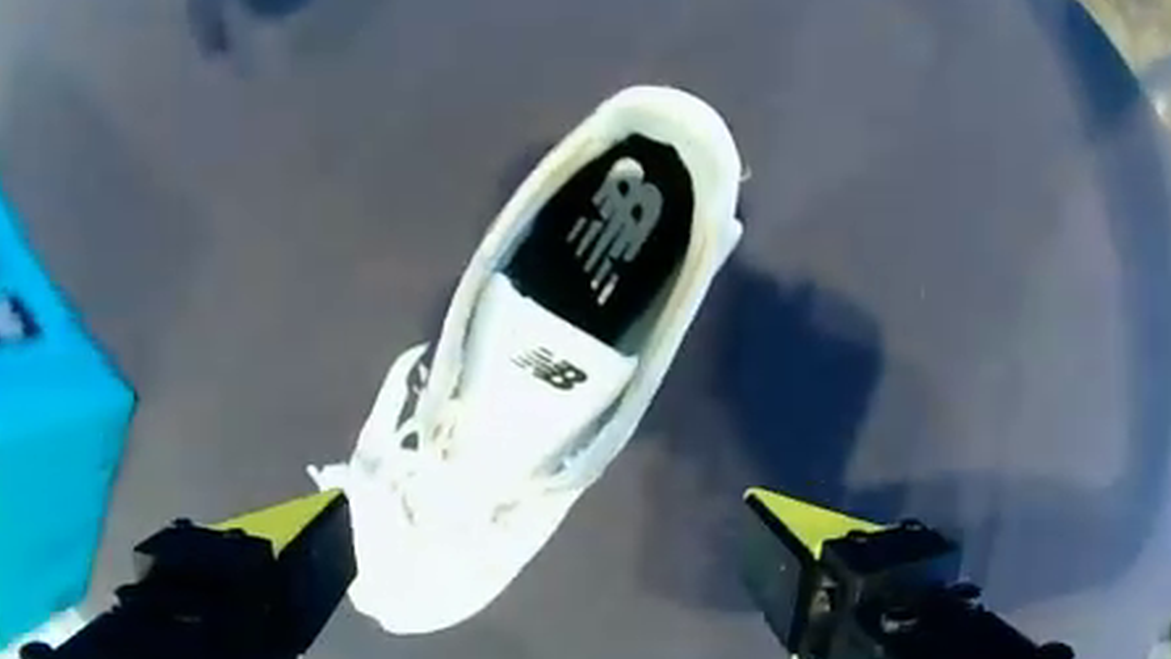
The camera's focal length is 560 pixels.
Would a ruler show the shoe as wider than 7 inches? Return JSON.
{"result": false}
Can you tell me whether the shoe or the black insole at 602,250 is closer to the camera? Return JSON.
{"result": "shoe"}
